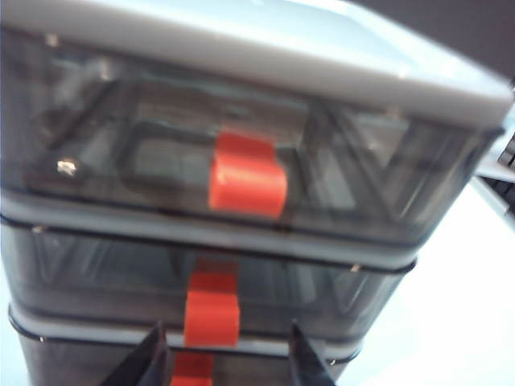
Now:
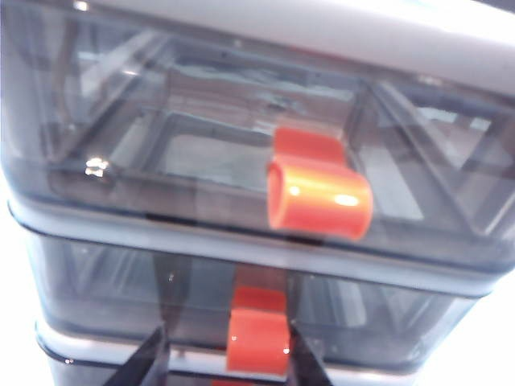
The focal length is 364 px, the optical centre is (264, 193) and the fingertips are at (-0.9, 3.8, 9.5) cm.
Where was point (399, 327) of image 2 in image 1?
[342, 304]
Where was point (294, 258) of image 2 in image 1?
[237, 239]
